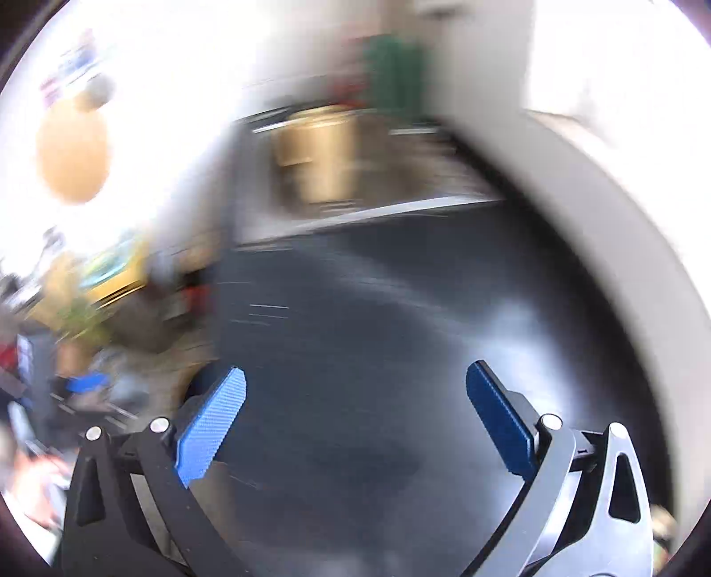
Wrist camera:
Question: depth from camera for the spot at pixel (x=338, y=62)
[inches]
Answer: 31.0in

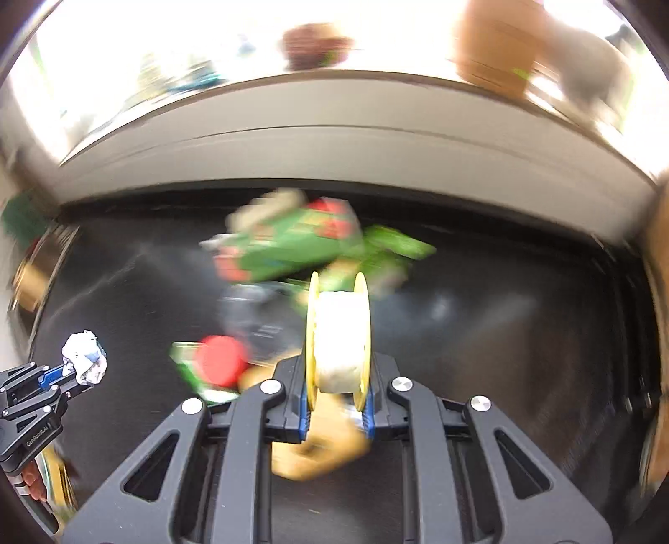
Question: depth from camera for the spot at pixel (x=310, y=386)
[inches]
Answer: 3.4in

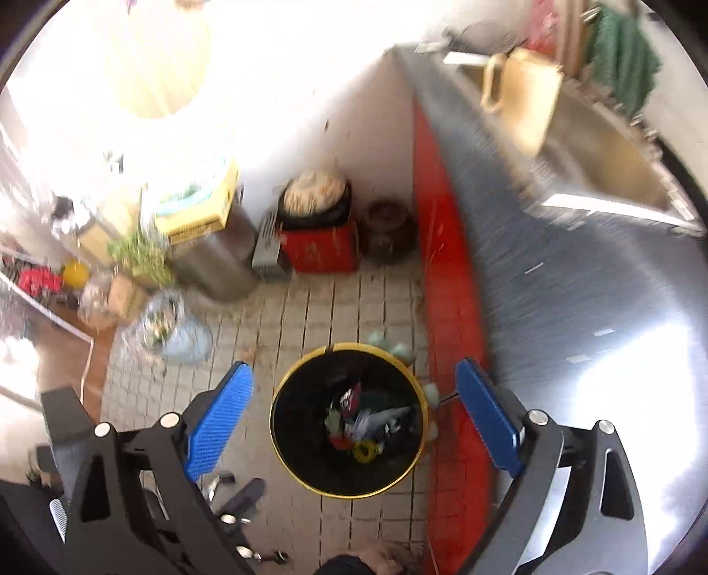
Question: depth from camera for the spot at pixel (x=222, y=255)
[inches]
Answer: 35.0in

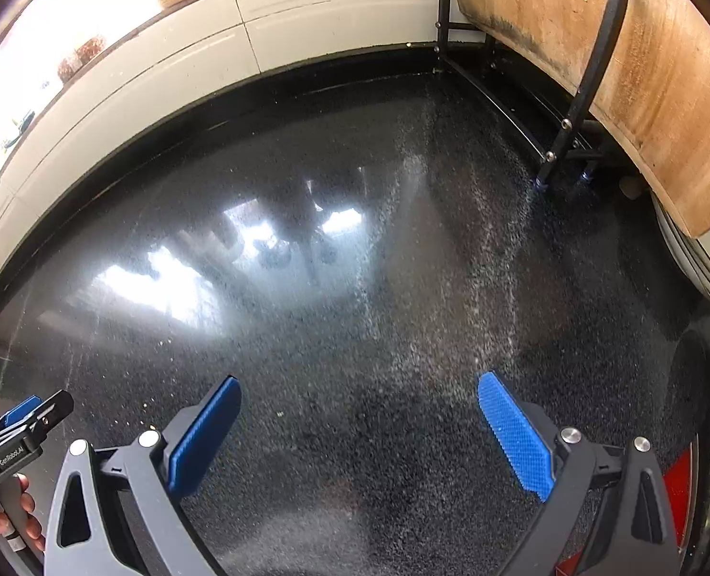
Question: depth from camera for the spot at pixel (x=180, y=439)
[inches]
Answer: 2.5in

